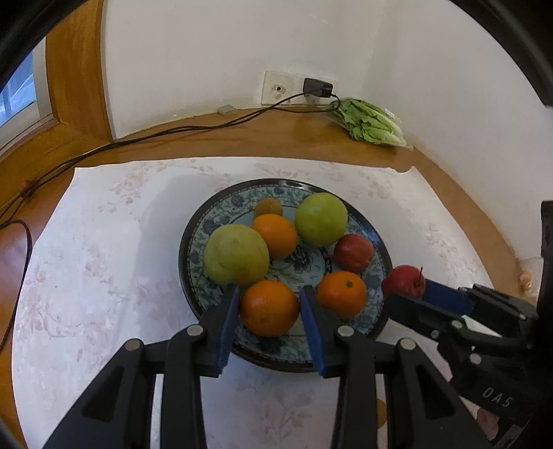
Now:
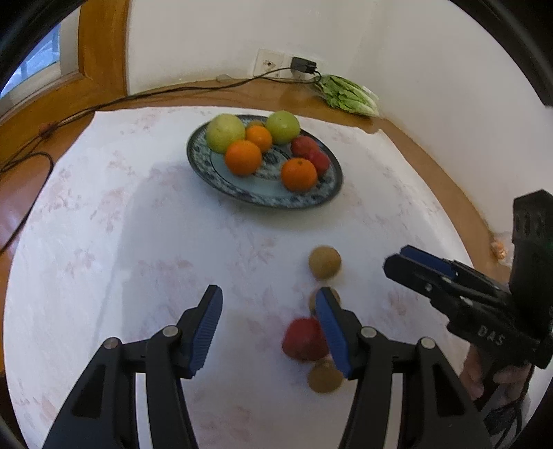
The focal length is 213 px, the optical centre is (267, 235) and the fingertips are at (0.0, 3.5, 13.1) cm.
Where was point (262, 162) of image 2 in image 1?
[289, 266]
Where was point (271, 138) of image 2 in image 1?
[301, 237]
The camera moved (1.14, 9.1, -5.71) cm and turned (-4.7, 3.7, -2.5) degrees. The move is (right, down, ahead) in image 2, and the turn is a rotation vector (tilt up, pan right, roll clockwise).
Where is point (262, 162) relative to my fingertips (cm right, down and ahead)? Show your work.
Match in image 1: (289, 266)
Lens distortion: small
Corrected for the turn = (289, 266) rotated by (4.7, -3.7, 2.5) degrees = (274, 249)
Parallax in y = 249 − 162 = 87 px
Pixels from centre = 249 − 235 = 14 px
Depth = (focal length × move down − pixels from centre × move ahead) / parallax = (213 × 9.1 − 14 × (-5.71)) / 87 = (1938.3 − (-79.94)) / 87 = 2018.24 / 87 = 23.2 cm
Right of the camera ≈ -0.6 cm
Down from the camera ≈ -8.2 cm
Offset = (right, down, depth) − fingertips = (-0.6, -8.2, 23.2) − (0.0, 3.5, 13.1) = (-0.6, -11.7, 10.1) cm
If I closed now, would that point be between the fingertips? no
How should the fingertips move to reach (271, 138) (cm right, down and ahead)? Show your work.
Match in image 1: (301, 237)
Lens distortion: too large to triangulate
Depth by eye ≈ 22.0 cm
Right of the camera ≈ 0.4 cm
Down from the camera ≈ -10.7 cm
Offset = (right, down, depth) − fingertips = (0.4, -10.7, 22.0) − (0.0, 3.5, 13.1) = (0.4, -14.2, 8.9) cm
If I closed now, would that point be between the fingertips? no
